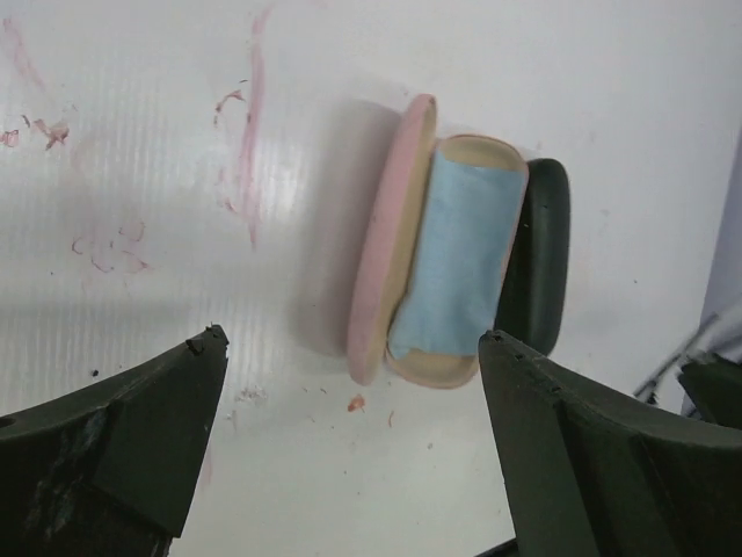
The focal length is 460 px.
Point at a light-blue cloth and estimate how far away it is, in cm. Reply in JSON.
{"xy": [472, 208], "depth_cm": 29.2}
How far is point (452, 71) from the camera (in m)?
0.29
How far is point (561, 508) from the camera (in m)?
0.09
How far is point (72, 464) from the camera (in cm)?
7.3
